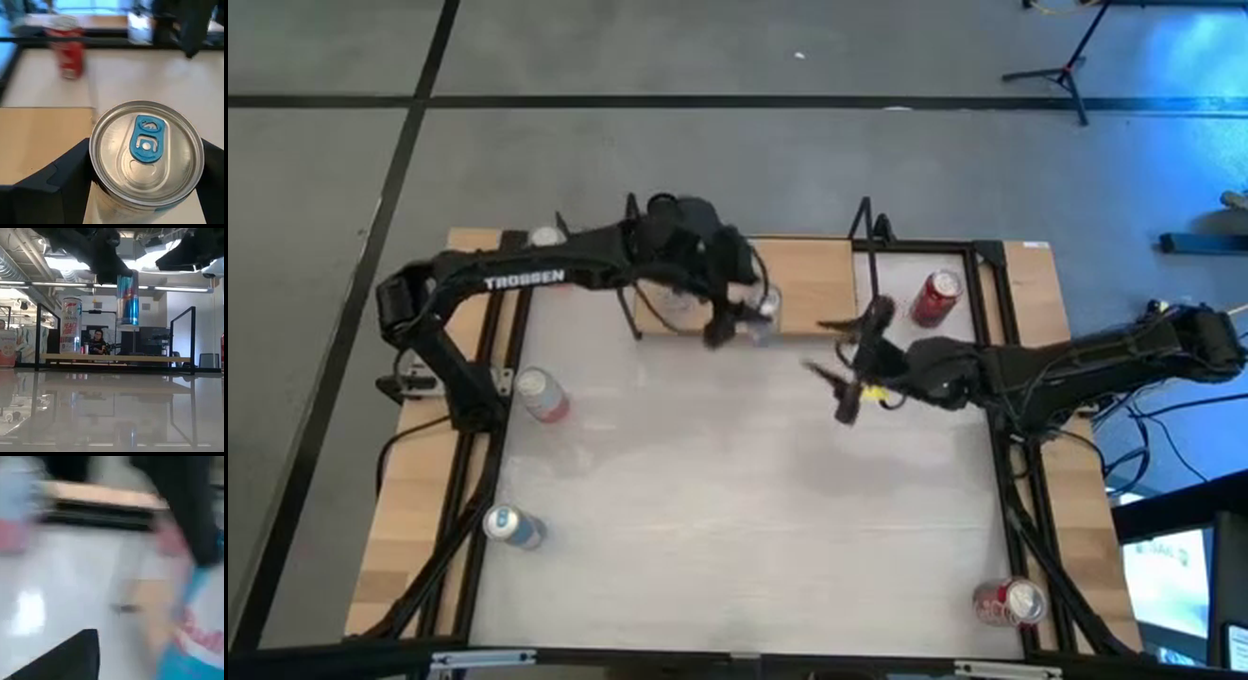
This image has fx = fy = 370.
> How far into the scene is the held can near x=215, y=639, counting from the camera?
6.9 in
> Need depth of pixel x=174, y=488 from the camera.
7.1 in
> How much farther off is pixel x=100, y=588 than pixel x=168, y=621?
4.2 in
> Need depth of pixel x=95, y=575 from the camera.
21.0 in
> Please determine how far apart the held can near x=215, y=639 and pixel x=174, y=488 are.
3.0 in
> Judge whether pixel x=2, y=650 lies more than 9 in away from the camera.
Yes
